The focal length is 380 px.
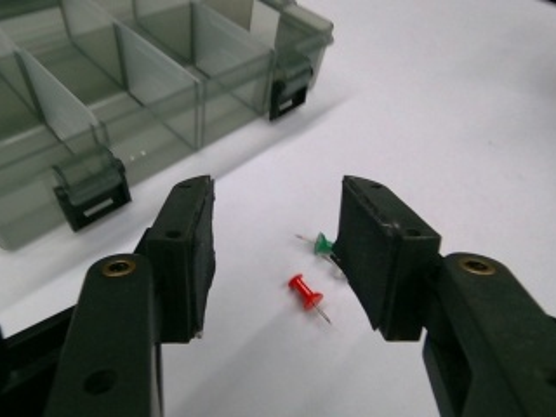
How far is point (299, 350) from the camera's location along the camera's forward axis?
0.457ft

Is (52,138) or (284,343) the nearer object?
(284,343)

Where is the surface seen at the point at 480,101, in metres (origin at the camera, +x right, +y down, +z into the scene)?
(0.140, -0.074, 0.269)

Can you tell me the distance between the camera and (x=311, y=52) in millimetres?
207

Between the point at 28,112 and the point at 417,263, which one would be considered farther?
the point at 28,112

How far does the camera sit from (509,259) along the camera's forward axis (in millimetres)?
186

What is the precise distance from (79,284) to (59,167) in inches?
1.76

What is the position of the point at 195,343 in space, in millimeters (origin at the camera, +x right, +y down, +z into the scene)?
(-30, 48, 134)

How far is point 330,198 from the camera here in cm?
18.9

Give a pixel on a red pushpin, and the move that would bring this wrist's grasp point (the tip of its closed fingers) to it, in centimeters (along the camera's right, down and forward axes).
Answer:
(306,291), offset (1.3, 3.7, 4.2)

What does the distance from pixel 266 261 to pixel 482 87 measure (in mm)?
224

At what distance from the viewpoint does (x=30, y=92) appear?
169mm

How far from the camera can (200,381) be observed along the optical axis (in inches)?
4.96

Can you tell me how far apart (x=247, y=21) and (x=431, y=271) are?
9.00 inches

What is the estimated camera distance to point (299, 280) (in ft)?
0.500

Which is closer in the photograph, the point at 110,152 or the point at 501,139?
the point at 110,152

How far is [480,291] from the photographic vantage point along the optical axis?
0.056m

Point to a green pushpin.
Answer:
(325, 242)

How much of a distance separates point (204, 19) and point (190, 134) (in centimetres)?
7.7
